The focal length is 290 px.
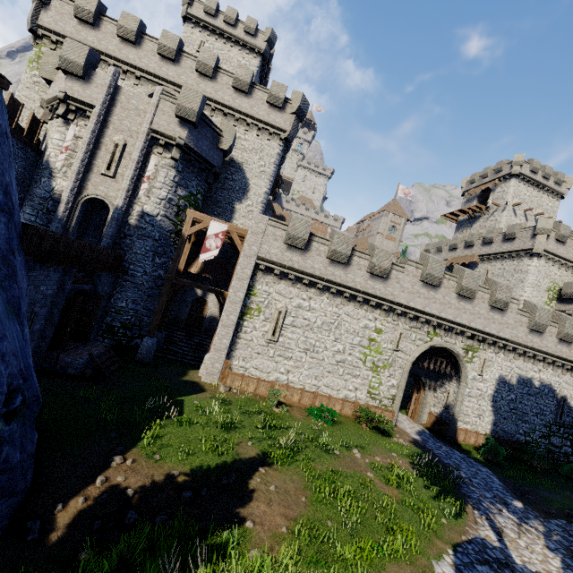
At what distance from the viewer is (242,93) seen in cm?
2389

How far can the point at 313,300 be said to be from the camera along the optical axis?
62.7ft

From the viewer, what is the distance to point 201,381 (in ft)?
55.9

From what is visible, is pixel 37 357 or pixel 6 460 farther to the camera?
pixel 37 357

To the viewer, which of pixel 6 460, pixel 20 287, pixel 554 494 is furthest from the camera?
pixel 554 494

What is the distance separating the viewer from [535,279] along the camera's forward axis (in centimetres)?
3222

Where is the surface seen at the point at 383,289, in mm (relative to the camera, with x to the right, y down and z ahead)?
(6659, 215, 19641)

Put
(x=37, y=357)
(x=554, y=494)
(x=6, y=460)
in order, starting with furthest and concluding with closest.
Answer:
(x=554, y=494) → (x=37, y=357) → (x=6, y=460)

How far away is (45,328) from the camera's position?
40.5 ft

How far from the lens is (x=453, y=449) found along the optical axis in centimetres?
1922

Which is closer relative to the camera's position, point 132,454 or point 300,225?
point 132,454

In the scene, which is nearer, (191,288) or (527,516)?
(527,516)

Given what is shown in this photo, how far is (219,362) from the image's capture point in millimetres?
17375

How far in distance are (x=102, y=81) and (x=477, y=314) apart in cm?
2987

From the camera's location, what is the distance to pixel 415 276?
20.1m

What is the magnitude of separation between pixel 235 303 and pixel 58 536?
12.5m

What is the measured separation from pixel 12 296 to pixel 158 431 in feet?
20.9

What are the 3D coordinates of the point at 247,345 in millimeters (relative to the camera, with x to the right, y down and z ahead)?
(-2477, 3729, 18219)

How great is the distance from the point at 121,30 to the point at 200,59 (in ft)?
19.6

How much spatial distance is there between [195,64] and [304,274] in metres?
19.7

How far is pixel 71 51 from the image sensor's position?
17203 millimetres

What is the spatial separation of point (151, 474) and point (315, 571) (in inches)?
198

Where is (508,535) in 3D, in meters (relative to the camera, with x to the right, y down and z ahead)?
(8.51, 9.57, 11.00)
